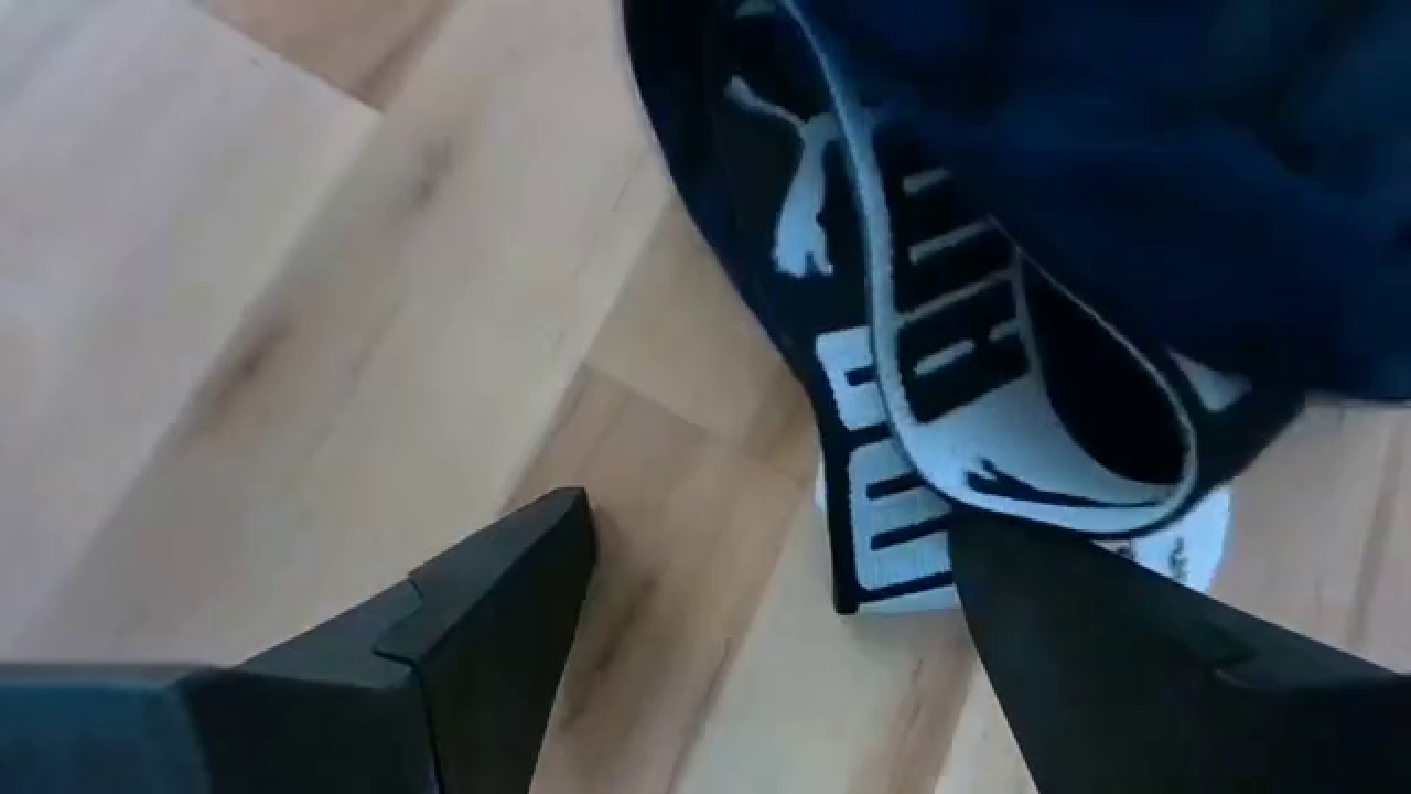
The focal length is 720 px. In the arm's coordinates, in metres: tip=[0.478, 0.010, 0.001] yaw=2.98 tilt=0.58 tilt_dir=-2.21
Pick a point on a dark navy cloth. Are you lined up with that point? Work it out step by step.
Dark navy cloth: at (1173, 133)
Going straight down, the gripper lands at: (758, 527)
Offset right in the picture: about 0.017 m
Offset up in the picture: about 0.036 m
Picture right, in the arm's axes = (cos(yaw), sin(yaw)) = (cos(2.98), sin(2.98)) = (-0.987, 0.161)
Picture up, in the arm's axes = (-sin(yaw), cos(yaw)) = (-0.161, -0.987)
Move = offset right * picture right + offset up * picture up = 0.017 * (-0.987, 0.161) + 0.036 * (-0.161, -0.987) = (-0.023, -0.033) m
New position = tip + move = (0.478, 0.010) + (-0.023, -0.033) = (0.455, -0.023) m
Distance to move = sqrt((-0.023)^2 + (-0.033)^2) = 0.040 m
Lined up (within 0.02 m)? 0.040 >= 0.02, so no
